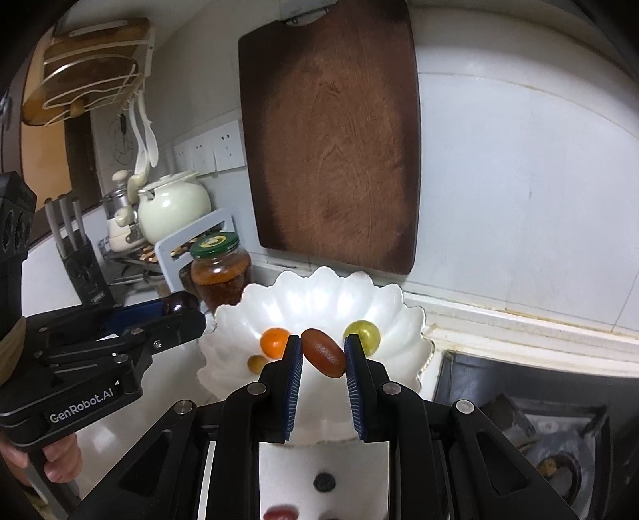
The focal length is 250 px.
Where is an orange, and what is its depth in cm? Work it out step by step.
Position in the image: (274, 342)
Endpoints: (267, 357), (278, 327)
Apparent span = √((278 − 267)² + (357 − 327)²) = 32 px
Physical span ≈ 4.3 cm
Distance from the camera = focal length × physical span / apparent span = 250 × 4.3 / 32 = 33.6 cm
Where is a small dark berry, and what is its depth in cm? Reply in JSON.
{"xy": [324, 482], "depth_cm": 17.1}
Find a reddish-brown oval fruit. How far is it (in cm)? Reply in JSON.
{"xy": [324, 358], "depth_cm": 11.0}
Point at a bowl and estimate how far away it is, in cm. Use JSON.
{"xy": [399, 304], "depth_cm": 32.7}
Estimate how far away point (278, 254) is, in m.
0.469
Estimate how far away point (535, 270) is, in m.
0.244
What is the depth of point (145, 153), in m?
0.374
